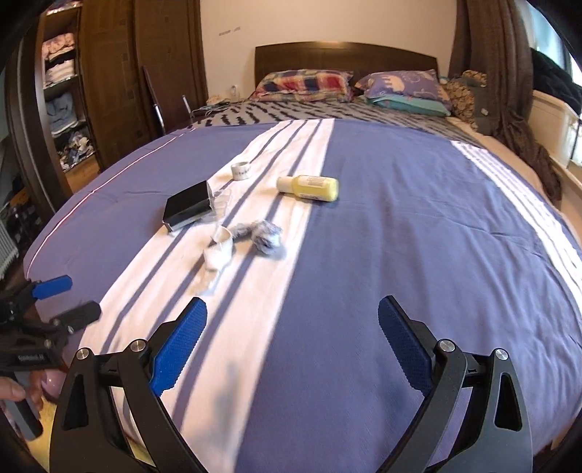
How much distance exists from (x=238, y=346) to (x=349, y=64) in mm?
1862

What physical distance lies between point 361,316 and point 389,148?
1.478 ft

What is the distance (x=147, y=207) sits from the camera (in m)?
0.329

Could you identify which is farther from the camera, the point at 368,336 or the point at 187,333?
the point at 368,336

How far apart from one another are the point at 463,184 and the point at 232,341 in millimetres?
480

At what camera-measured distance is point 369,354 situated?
0.449 feet

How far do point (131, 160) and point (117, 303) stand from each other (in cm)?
61.5

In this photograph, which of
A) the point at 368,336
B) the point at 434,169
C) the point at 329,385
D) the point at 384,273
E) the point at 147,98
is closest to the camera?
the point at 329,385

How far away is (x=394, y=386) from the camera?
0.116 m

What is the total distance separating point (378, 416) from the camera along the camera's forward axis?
0.103 metres

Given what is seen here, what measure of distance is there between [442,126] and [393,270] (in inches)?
45.10

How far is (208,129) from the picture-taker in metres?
0.781

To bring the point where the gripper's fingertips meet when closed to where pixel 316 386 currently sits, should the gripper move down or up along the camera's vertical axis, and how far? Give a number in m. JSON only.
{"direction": "down", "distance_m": 0.060}

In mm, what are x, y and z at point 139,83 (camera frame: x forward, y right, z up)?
(1012, -1066, 1096)

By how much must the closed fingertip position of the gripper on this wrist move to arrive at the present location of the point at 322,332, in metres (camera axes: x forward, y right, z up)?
(0.025, 0.023, -0.032)

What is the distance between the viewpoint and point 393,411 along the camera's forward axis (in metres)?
0.103

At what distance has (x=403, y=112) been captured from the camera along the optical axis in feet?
3.383

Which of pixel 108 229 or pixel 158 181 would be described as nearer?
pixel 108 229

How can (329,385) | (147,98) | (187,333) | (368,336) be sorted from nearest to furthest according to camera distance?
(187,333) → (329,385) → (368,336) → (147,98)

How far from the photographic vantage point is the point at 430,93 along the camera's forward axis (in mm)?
1012

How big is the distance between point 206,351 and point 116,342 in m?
0.101

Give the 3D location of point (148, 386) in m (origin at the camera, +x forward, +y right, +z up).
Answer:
(0.046, -0.042, -0.044)

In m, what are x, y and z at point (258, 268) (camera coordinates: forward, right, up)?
(0.211, -0.031, -0.027)

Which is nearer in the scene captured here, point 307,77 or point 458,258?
point 458,258

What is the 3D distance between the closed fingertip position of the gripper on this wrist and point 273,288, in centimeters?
6.4

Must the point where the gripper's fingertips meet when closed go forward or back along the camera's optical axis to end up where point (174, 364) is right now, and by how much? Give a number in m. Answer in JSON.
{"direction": "back", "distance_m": 0.061}

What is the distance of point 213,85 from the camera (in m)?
1.669
